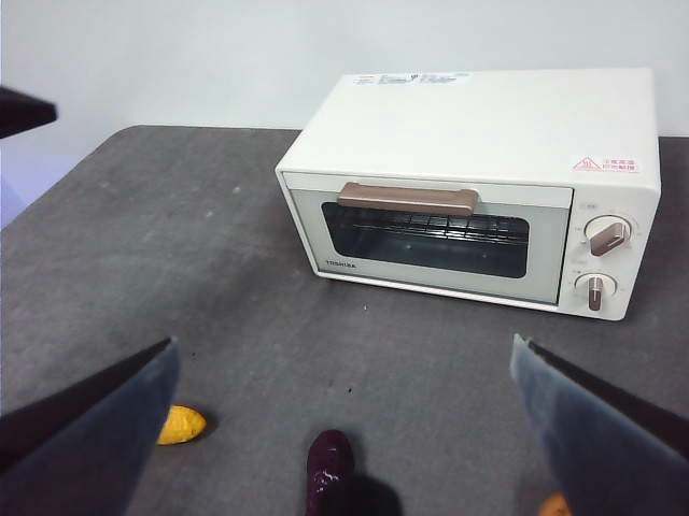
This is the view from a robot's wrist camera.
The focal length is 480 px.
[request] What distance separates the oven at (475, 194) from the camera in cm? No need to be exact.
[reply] 45 cm
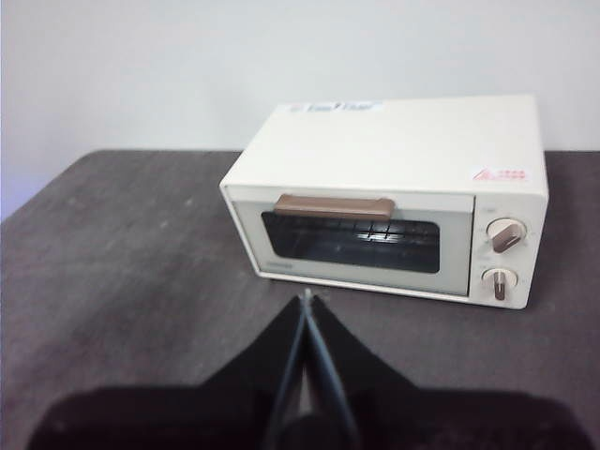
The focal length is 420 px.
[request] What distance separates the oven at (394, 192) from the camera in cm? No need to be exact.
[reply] 45 cm
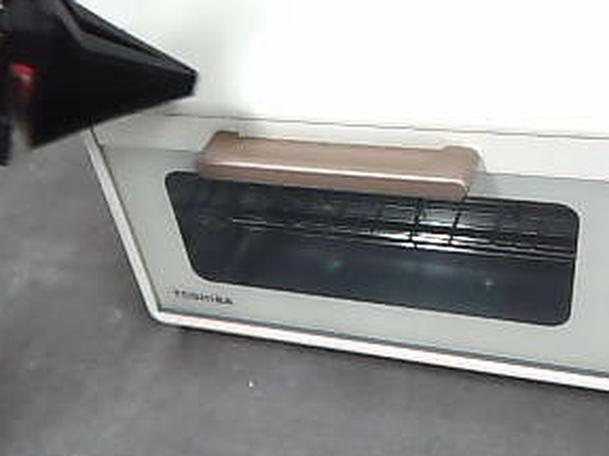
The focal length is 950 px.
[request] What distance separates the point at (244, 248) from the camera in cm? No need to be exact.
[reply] 55 cm
